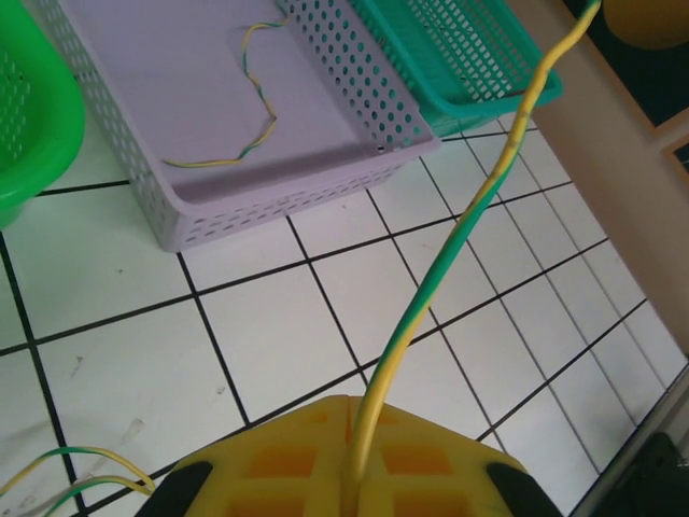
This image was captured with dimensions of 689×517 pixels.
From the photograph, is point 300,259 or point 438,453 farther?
point 300,259

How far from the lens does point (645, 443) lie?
47.0 cm

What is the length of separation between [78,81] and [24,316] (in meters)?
0.180

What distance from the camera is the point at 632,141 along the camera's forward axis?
0.626 meters

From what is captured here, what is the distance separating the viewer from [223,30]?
0.427m

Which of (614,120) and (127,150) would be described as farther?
(614,120)

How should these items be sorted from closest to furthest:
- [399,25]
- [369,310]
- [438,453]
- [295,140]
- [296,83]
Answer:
[438,453], [369,310], [295,140], [296,83], [399,25]

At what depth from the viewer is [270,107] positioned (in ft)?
1.352

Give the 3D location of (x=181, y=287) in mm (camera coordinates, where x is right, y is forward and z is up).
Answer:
(-116, 305, -19)

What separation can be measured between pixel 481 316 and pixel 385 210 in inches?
5.74

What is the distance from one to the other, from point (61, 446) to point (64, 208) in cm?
15.3

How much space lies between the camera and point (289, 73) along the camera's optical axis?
0.446 m

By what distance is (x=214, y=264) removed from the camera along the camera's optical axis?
32.4 centimetres

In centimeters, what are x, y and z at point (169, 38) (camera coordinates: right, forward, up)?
(-16.0, 39.2, 20.7)

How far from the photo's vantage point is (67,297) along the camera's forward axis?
268 mm

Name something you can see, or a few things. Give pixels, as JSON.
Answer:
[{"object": "yellow-and-green wire", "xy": [452, 253]}]

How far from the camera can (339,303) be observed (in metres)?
0.362

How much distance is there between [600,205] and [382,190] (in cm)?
43.0
